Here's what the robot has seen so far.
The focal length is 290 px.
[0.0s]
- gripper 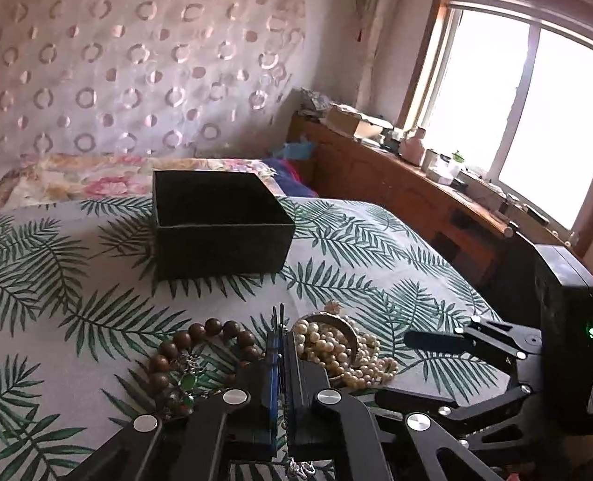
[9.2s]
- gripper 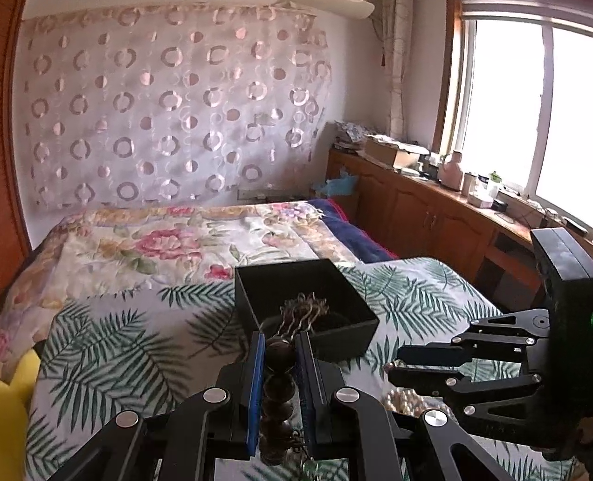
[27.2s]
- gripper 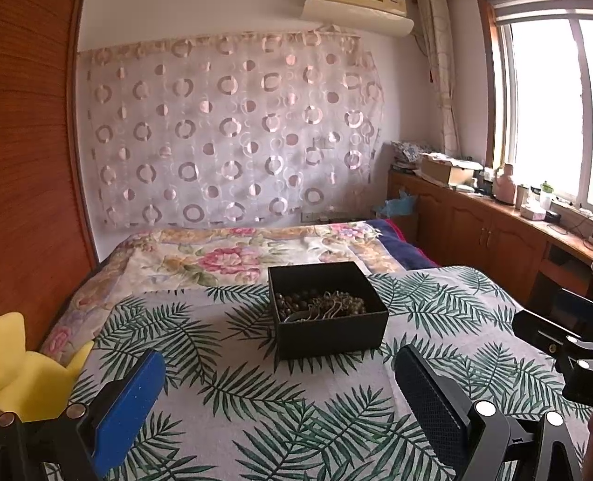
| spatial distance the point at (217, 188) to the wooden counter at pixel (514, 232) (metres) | 1.952 |
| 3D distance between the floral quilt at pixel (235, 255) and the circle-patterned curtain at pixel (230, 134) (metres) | 1.116 |
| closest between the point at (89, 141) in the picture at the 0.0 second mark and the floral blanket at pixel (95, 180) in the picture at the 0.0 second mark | floral blanket at pixel (95, 180) in the picture at the 0.0 second mark |
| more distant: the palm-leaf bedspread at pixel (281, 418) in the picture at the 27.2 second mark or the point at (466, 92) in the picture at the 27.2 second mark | point at (466, 92) in the picture at the 27.2 second mark |
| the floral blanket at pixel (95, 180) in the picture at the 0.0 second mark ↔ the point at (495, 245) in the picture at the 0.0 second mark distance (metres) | 1.732 |
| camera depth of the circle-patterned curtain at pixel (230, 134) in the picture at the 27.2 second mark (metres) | 1.949 |
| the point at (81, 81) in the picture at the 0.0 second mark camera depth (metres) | 1.255 |
